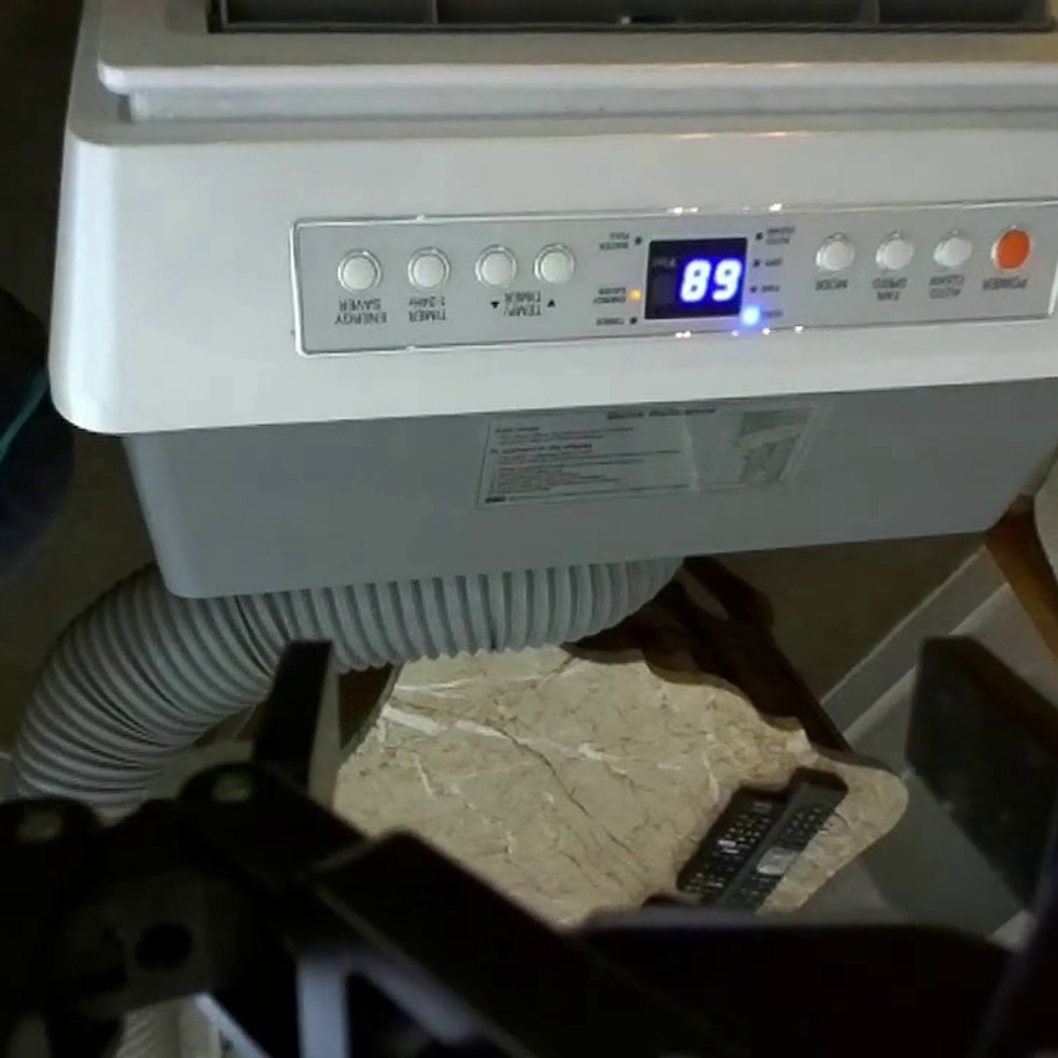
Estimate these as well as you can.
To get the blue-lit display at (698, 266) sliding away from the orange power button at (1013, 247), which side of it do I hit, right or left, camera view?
right
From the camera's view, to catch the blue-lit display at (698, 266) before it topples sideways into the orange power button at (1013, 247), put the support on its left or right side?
right
